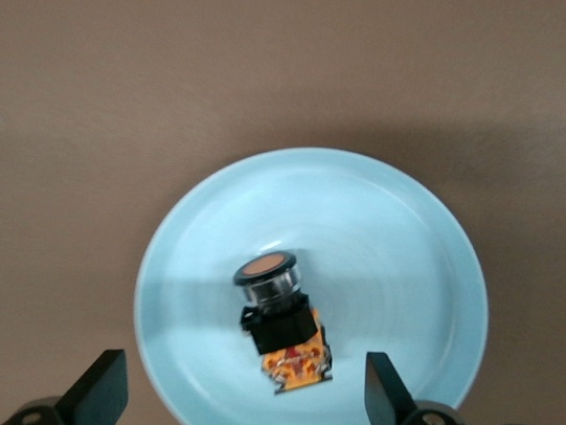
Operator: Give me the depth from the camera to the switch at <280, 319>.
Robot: 0.20 m
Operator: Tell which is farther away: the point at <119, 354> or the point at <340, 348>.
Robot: The point at <340, 348>
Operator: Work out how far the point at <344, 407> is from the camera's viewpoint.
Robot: 0.23 m
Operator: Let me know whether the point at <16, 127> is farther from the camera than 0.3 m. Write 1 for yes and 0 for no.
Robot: 0
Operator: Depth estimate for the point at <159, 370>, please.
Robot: 0.22 m
